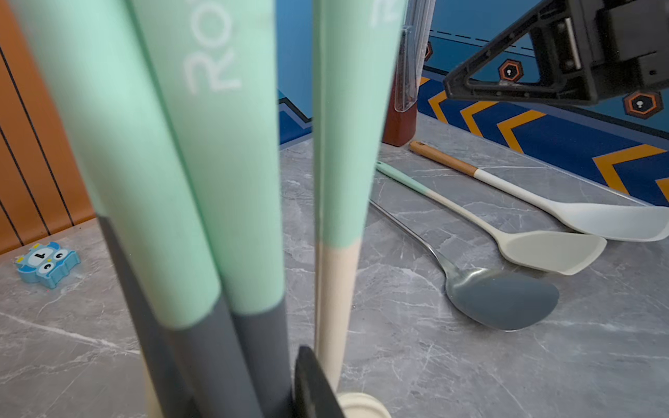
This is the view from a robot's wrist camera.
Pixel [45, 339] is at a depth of 0.340 metres.
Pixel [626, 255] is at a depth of 0.528 metres.
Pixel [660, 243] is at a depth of 0.551 metres.
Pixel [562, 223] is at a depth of 0.569 metres.
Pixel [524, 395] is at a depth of 0.373 metres.
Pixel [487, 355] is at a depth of 0.397 metres.
